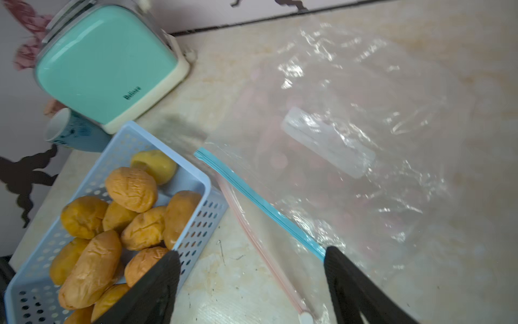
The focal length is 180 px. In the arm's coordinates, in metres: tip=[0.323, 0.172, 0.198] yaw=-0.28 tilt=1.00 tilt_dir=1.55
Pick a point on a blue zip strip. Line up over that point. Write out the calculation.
Blue zip strip: pixel (301, 235)
Where the gripper would land: (301, 260)
Offset right in the picture: about 0.004 m
Offset up in the picture: about 0.027 m
Picture right, in the arm's axes = (cos(yaw), sin(yaw)) = (cos(-0.28), sin(-0.28)) = (0.961, -0.276)
Picture up, in the arm's axes = (-sin(yaw), cos(yaw)) = (0.276, 0.961)
Move = offset right * picture right + offset up * picture up = 0.004 * (0.961, -0.276) + 0.027 * (0.276, 0.961) = (0.011, 0.025) m
Target = tip + move = (0.323, 0.172) + (0.011, 0.025) = (0.334, 0.197) m
Distance to move = sqrt(0.011^2 + 0.025^2) = 0.027 m
Already lined up (within 0.02 m)? 0.027 >= 0.02, so no
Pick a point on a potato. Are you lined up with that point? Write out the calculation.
Potato: pixel (83, 213)
Where the gripper would land: (301, 260)
Offset right in the picture: about -0.342 m
Offset up in the picture: about 0.061 m
Picture right, in the arm's axes = (cos(yaw), sin(yaw)) = (cos(-0.28), sin(-0.28)) = (0.961, -0.276)
Picture up, in the arm's axes = (-sin(yaw), cos(yaw)) = (0.276, 0.961)
Move = offset right * picture right + offset up * picture up = -0.342 * (0.961, -0.276) + 0.061 * (0.276, 0.961) = (-0.312, 0.153) m
Target = tip + move = (0.323, 0.172) + (-0.312, 0.153) = (0.011, 0.325) m
Distance to move = sqrt((-0.312)^2 + 0.153^2) = 0.347 m
Lined up (within 0.02 m)? 0.347 >= 0.02, so no
